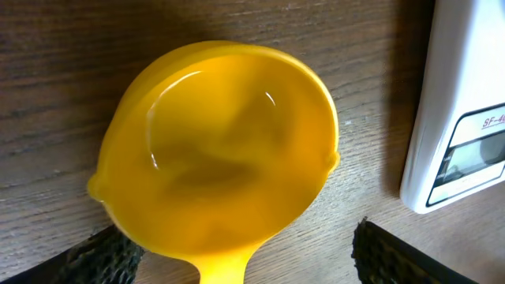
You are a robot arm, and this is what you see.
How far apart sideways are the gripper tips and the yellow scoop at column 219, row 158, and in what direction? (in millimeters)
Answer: For the yellow scoop at column 219, row 158: 11 mm left.
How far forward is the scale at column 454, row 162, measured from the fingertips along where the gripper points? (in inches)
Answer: Something like 1.6 in.
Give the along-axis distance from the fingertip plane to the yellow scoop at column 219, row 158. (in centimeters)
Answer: Around 1.3 cm forward.
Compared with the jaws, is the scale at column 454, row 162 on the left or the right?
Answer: Right, that's it.
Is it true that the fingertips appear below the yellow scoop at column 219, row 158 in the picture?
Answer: Yes.
